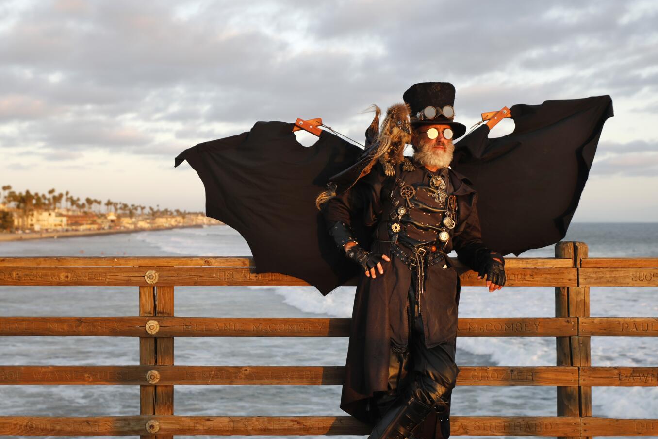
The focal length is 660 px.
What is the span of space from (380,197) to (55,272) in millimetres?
1723

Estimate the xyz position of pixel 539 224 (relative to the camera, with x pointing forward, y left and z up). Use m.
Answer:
(3.60, -1.12, -0.03)

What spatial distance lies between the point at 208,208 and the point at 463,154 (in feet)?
4.57

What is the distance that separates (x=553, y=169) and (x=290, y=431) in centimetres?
195

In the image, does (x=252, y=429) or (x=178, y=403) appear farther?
(x=178, y=403)

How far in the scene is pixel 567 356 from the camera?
3.46 metres

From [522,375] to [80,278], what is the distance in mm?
2308

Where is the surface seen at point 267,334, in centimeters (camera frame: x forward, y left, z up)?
(345, 32, -61)

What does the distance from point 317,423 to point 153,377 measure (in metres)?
0.87

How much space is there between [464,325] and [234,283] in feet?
3.85

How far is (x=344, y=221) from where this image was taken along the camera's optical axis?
10.5ft

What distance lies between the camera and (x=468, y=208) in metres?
3.33

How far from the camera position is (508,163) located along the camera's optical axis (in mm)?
3597

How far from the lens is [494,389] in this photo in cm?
862

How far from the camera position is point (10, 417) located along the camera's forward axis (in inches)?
130

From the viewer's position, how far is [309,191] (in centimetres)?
347

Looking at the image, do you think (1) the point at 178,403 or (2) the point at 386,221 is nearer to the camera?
(2) the point at 386,221

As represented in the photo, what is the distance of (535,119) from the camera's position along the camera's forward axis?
365 centimetres

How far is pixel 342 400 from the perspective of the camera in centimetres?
314

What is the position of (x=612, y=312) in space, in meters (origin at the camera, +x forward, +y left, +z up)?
(17.60, -7.34, -2.43)

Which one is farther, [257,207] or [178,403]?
[178,403]
